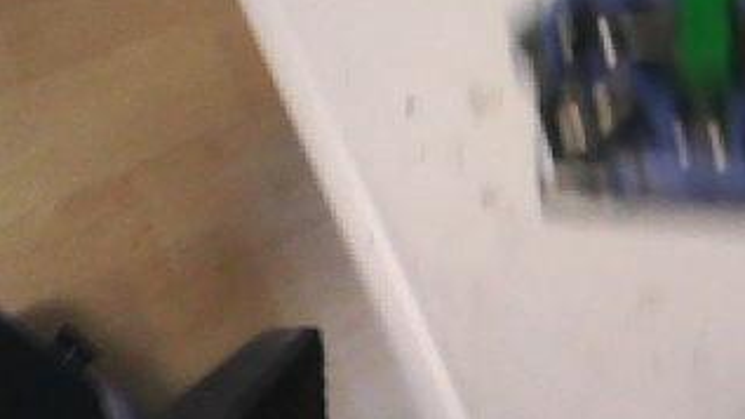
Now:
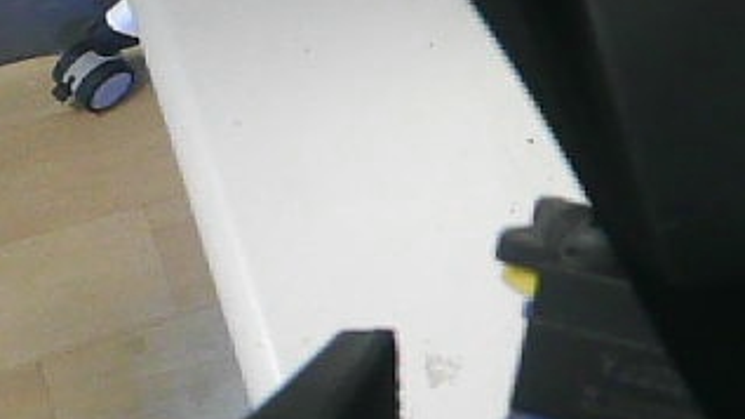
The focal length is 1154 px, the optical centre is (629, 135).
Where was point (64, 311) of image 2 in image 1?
[142, 123]
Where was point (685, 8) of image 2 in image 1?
moved
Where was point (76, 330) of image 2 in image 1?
[156, 140]
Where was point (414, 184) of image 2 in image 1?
out of view
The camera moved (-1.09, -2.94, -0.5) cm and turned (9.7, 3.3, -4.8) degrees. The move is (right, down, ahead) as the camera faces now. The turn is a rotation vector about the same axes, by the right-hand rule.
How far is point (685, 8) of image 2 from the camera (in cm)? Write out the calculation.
In image 1: it moved, so can't triangulate
Estimated depth ≈ 8.3 cm
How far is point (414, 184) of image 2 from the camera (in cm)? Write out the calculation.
In image 1: out of view, so can't triangulate
Estimated depth ≈ 39.2 cm
